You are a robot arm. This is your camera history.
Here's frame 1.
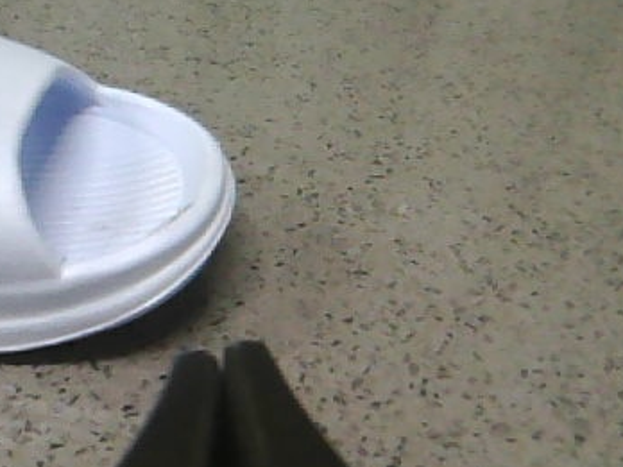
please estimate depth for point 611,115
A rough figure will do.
approximately 33 centimetres
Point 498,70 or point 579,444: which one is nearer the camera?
point 579,444
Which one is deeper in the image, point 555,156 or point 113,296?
point 555,156
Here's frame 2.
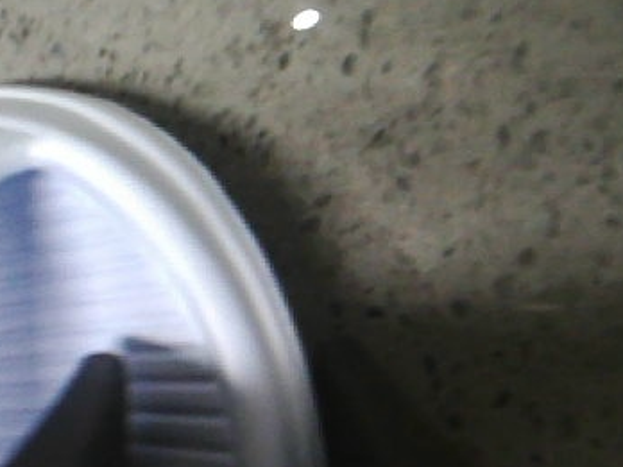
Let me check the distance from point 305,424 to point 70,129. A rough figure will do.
approximately 5 centimetres
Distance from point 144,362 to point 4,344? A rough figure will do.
approximately 2 centimetres
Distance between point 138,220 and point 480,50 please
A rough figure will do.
approximately 5 centimetres
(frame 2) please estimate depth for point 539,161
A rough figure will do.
approximately 12 centimetres
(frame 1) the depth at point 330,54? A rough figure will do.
approximately 34 centimetres
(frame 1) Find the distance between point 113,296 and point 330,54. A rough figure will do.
approximately 18 centimetres
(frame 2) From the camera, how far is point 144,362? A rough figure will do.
approximately 11 centimetres
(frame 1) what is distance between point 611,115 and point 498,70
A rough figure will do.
approximately 5 centimetres
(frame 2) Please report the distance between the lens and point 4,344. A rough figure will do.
approximately 12 centimetres
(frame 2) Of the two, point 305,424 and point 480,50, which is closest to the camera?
point 305,424
